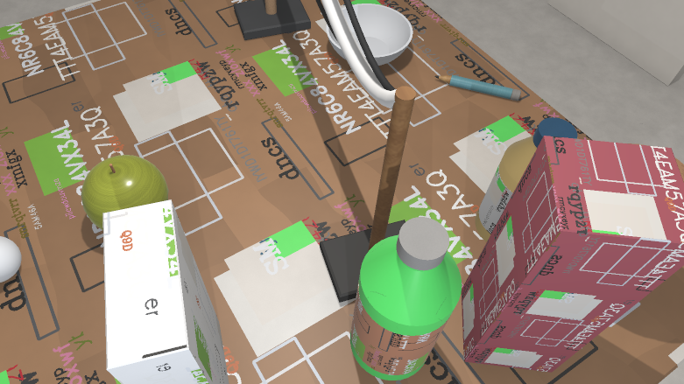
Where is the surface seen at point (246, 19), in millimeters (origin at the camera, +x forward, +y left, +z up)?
(681, 127, 229)

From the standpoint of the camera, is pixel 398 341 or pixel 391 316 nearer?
pixel 391 316

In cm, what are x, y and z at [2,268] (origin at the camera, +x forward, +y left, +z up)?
(43.8, 29.6, -6.6)

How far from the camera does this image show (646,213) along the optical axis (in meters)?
0.277

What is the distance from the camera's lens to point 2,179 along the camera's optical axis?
1.734 ft

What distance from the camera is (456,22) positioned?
186.3 centimetres

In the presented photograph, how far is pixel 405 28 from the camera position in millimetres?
661

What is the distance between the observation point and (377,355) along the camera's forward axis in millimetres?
388

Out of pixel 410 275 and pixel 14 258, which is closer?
pixel 410 275

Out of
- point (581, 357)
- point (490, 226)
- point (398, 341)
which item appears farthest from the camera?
point (490, 226)

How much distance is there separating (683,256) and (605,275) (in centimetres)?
4.0

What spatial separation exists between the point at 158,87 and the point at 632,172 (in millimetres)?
520

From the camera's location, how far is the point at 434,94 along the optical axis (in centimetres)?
63.2

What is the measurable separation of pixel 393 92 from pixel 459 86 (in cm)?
33.6

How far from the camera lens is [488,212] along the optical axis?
487mm

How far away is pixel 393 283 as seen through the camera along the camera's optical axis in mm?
324

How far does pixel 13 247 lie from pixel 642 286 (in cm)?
49.1
